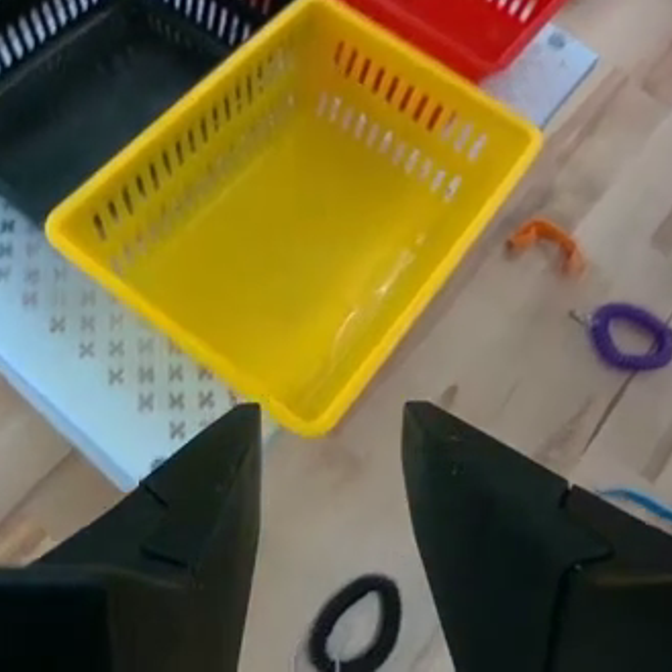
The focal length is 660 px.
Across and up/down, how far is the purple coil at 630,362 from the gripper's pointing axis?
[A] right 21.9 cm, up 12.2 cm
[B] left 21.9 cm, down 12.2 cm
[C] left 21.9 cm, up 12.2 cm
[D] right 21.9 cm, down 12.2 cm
D

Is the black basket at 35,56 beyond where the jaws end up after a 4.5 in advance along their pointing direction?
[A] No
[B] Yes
B

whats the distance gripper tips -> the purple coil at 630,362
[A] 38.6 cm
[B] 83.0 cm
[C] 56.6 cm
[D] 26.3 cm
A

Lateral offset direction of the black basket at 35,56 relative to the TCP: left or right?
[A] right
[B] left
B

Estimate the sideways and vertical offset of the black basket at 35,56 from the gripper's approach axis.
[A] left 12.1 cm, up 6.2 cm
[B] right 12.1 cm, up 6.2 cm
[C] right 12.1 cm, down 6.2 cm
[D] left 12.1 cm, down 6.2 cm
A

